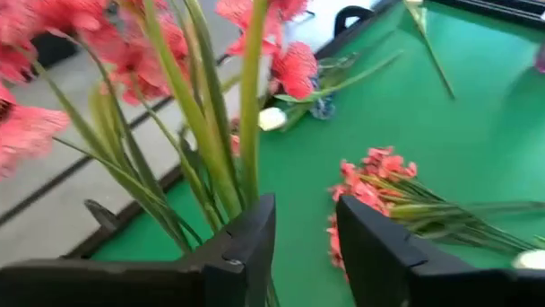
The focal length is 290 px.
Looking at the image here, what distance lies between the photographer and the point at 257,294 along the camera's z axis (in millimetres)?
78

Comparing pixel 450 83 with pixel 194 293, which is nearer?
pixel 194 293

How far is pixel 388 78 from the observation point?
0.547m

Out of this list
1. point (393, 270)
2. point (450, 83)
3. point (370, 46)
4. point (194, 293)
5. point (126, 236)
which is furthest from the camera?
point (370, 46)

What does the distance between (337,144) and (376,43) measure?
0.280 metres

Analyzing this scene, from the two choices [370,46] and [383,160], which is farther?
[370,46]

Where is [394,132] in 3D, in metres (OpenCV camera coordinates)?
(0.201, -0.035, 0.473)

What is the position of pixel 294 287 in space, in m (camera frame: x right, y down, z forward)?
(0.027, 0.167, 0.356)

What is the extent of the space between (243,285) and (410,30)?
2.299 feet

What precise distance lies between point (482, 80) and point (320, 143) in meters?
0.322

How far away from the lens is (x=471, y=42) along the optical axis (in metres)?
0.576

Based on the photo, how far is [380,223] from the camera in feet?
0.261

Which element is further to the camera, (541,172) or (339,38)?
(339,38)

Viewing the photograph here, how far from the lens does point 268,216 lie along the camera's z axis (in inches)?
3.36

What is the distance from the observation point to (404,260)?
0.060 metres

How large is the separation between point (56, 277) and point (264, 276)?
0.200 ft

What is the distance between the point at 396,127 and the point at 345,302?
0.945ft

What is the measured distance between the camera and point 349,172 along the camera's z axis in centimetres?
43.1

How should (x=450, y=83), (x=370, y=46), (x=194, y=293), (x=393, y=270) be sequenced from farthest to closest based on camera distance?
(x=370, y=46) > (x=450, y=83) > (x=393, y=270) > (x=194, y=293)

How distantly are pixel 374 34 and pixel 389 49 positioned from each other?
0.060 meters

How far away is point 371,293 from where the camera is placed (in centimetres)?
7.2

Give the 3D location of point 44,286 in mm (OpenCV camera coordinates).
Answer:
(-27, 16, 35)

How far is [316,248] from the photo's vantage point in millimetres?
381
